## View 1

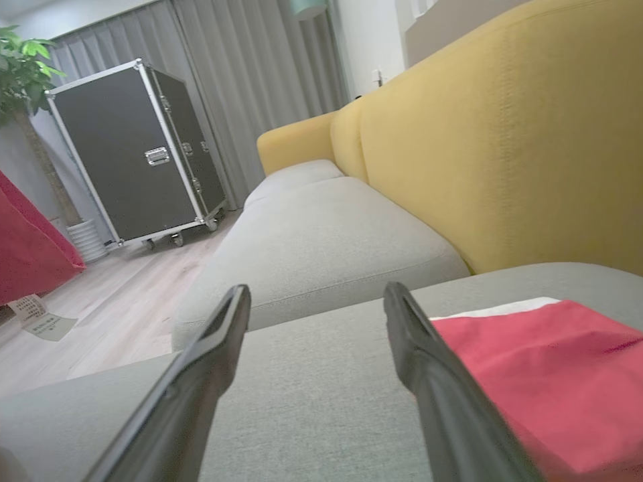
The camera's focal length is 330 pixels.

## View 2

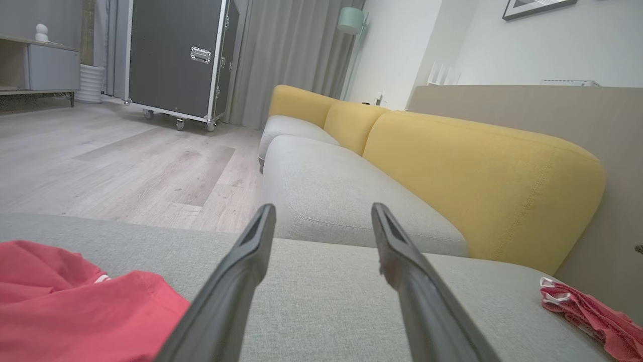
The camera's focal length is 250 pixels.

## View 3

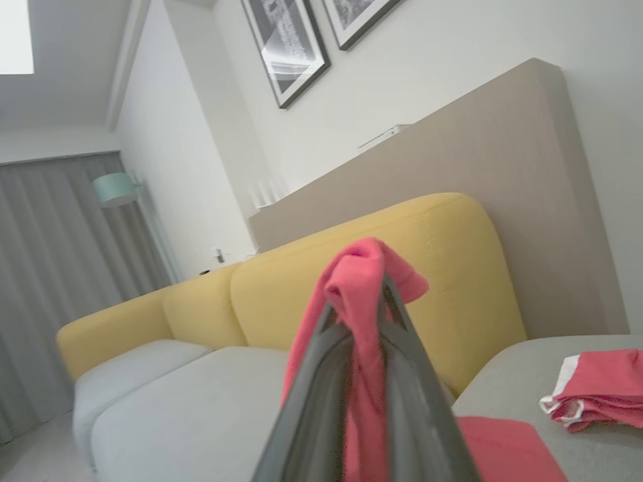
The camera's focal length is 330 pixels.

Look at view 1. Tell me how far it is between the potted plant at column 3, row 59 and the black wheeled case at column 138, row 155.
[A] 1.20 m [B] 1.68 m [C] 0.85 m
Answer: A
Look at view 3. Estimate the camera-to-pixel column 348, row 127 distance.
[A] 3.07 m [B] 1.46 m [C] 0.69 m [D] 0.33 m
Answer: B
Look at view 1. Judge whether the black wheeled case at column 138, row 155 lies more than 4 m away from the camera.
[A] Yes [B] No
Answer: B
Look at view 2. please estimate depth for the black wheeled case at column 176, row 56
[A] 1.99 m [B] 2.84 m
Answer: A
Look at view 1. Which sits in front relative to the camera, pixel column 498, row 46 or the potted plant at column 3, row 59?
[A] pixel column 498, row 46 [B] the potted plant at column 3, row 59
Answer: A
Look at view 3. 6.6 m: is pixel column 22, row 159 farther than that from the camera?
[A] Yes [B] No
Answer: B
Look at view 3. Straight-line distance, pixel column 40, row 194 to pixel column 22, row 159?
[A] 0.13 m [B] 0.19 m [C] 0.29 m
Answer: C
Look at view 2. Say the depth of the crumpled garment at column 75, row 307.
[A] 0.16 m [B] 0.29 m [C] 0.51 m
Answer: A
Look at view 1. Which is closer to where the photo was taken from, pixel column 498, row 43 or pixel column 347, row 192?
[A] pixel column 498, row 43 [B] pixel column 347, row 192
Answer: A
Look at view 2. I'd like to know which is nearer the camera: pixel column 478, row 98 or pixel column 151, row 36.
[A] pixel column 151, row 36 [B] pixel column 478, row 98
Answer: B
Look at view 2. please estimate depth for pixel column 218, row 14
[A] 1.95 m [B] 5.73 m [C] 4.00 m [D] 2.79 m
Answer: A
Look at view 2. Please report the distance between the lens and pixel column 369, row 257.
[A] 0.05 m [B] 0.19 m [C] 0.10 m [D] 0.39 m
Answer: D
